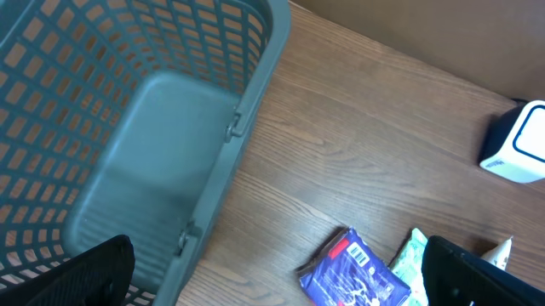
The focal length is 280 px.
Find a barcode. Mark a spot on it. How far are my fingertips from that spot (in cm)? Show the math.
Where the fingertips would meet: pixel (270, 252), depth ≈ 9.5 cm
Barcode: pixel (354, 250), depth ≈ 42.5 cm
Forward = object depth - fingertip depth = 42.5 - 9.5 = 33.0 cm
Right of the fingertips ≈ 12.6 cm
Down from the fingertips ≈ 11.4 cm
Total distance = √(forward² + right² + down²) = √(33.0² + 12.6² + 11.4²) = 37.1 cm
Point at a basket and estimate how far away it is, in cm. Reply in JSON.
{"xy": [134, 76], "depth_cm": 49.4}
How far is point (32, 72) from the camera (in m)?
0.33
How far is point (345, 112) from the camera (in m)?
0.55
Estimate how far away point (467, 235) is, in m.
0.49
